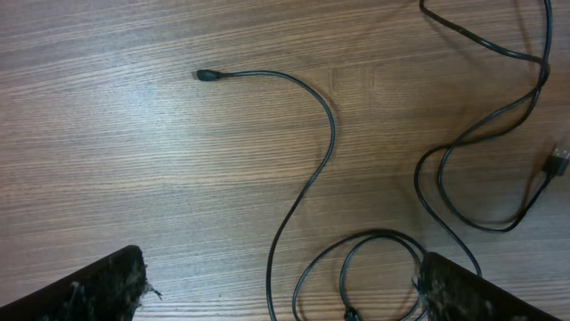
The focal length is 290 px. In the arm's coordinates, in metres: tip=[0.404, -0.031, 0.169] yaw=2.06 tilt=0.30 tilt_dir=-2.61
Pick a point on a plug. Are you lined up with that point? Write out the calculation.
Plug: at (555, 165)
Going straight down, the gripper lands at: (287, 168)
Gap right in the image: about 0.254 m
Gap up in the image: about 0.004 m
Image right, in the arm's axes = (cos(yaw), sin(yaw)) = (cos(2.06), sin(2.06)) = (-0.470, 0.883)
Image up, in the arm's axes = (-sin(yaw), cos(yaw)) = (-0.883, -0.470)
Move = gap right * image right + gap up * image up = 0.254 * (-0.470, 0.883) + 0.004 * (-0.883, -0.470) = (-0.123, 0.222) m
Goal = tip + move = (0.404, -0.031) + (-0.123, 0.222) = (0.281, 0.191) m
Length of the move = sqrt((-0.123)^2 + 0.222^2) = 0.254 m
Lined up (within 0.02 m)? 0.254 >= 0.02, so no
